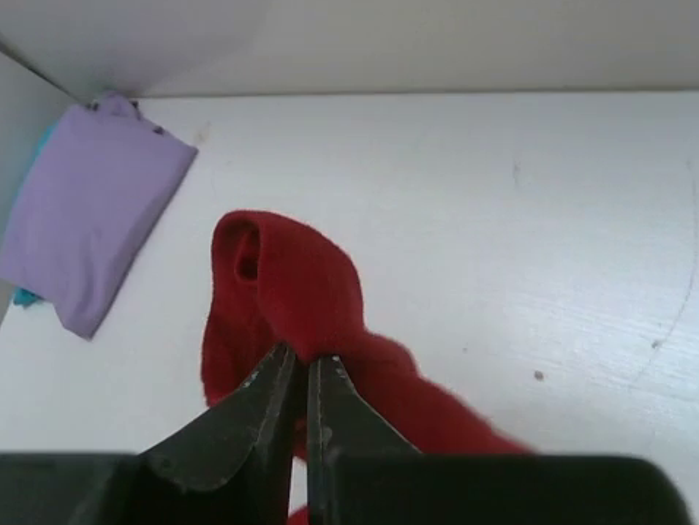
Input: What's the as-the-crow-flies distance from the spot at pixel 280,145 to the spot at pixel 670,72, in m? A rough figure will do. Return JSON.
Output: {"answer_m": 0.35}
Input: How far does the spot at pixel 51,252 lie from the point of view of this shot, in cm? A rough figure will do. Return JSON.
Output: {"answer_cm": 68}
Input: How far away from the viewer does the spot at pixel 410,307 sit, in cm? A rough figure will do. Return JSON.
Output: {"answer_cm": 46}
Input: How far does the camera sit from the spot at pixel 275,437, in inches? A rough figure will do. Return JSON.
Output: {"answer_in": 4}
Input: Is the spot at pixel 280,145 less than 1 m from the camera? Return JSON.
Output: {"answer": true}
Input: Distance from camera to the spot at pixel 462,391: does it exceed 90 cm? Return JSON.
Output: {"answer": false}
